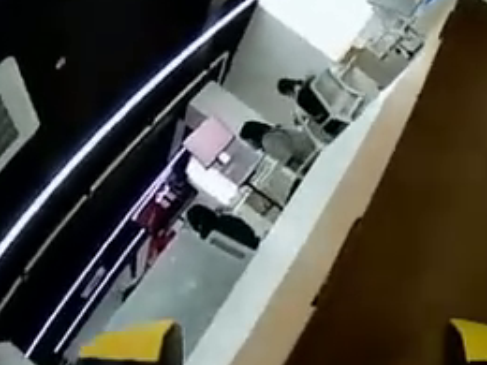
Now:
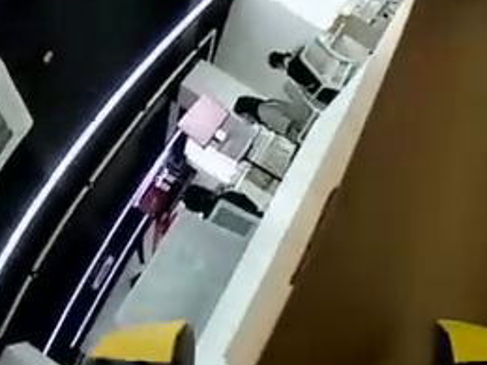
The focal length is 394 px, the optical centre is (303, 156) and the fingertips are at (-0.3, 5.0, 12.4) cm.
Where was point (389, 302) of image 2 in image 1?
[397, 328]
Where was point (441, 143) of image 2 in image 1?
[456, 181]
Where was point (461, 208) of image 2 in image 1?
[472, 241]
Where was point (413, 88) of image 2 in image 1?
[435, 131]
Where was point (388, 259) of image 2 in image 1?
[403, 284]
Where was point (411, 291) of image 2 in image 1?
[417, 318]
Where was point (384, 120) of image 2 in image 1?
[407, 158]
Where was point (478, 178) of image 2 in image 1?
out of view
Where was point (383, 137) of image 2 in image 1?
[404, 173]
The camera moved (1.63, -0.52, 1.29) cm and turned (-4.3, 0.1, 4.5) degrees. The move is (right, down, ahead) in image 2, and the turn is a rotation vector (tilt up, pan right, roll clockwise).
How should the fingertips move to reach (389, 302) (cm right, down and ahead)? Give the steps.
Same point in image 1: (397, 328)
Lens distortion: too large to triangulate
Depth by eye ≈ 13.2 cm
Right of the camera ≈ 3.1 cm
Down from the camera ≈ 5.2 cm
Offset = (right, down, depth) - fingertips = (3.1, 5.2, 13.2) - (-0.3, 5.0, 12.4) = (3.4, 0.2, 0.8) cm
Is that point where the fingertips would close? maybe
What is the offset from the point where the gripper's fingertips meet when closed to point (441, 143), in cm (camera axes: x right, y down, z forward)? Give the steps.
Same point in image 1: (456, 181)
Lens distortion: too large to triangulate
Depth by eye ≈ 16.8 cm
Right of the camera ≈ 6.1 cm
Down from the camera ≈ -0.6 cm
Offset = (right, down, depth) - fingertips = (6.1, -0.6, 16.8) - (-0.3, 5.0, 12.4) = (6.4, -5.6, 4.4) cm
Is that point where the fingertips would close? no
